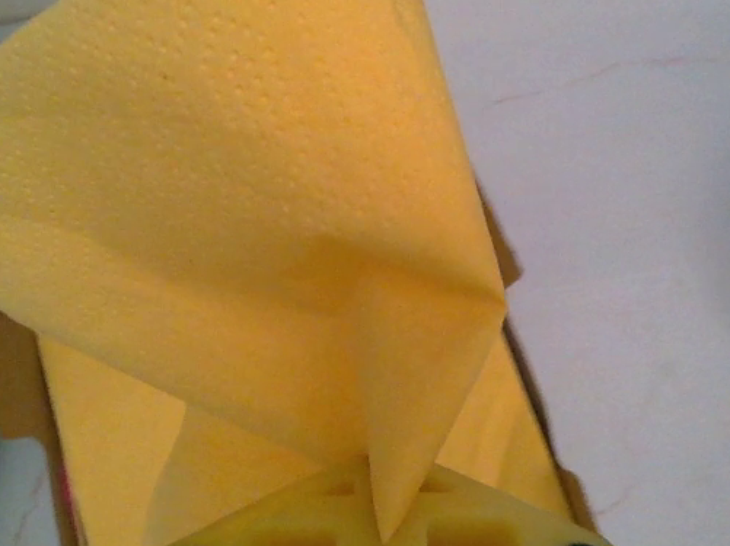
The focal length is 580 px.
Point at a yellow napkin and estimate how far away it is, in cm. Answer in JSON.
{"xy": [203, 175], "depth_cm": 7.3}
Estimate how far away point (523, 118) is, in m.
0.30
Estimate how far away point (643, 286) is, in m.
0.28
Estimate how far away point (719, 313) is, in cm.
28.1
